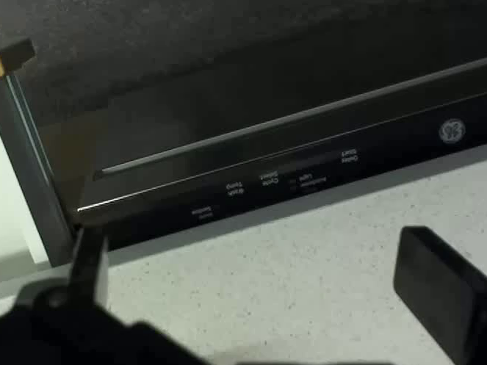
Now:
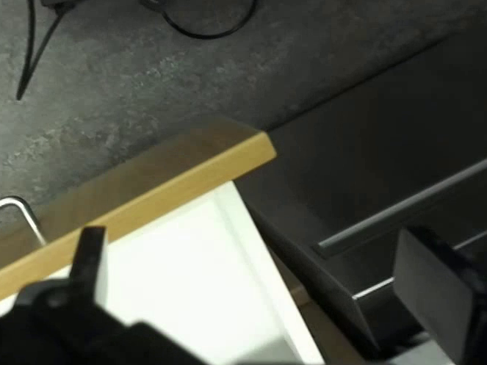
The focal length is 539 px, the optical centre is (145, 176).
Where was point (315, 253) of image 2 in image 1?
[93, 176]
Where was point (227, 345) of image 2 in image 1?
out of view
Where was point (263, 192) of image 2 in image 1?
[114, 127]
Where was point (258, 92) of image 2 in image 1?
[178, 40]
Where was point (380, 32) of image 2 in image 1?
[305, 4]
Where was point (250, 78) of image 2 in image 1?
[172, 25]
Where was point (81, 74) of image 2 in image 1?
out of view
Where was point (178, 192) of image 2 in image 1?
out of view
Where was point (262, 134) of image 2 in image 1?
out of view
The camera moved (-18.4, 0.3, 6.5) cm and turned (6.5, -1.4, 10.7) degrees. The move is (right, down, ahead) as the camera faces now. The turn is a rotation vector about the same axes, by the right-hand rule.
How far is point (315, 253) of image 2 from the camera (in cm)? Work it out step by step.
Same point in image 1: (93, 176)
Lens distortion: small
With the camera's turn undone = (93, 176) rotated by (-6.5, 1.4, -10.7) degrees = (112, 246)
Parallax in x = 112 − 315 = -203 px
Pixels from centre = 112 − 145 = -33 px
Depth = (focal length × move right − pixels from centre × move ahead) / parallax = (539 × (-18.4) − (-33) × 6.5) / (-203) = (-9917.6 − (-214.5)) / (-203) = -9703.1 / (-203) = 47.8 cm
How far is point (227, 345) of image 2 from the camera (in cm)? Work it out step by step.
Same point in image 1: out of view, so can't triangulate
Depth by eye ≈ 42.4 cm
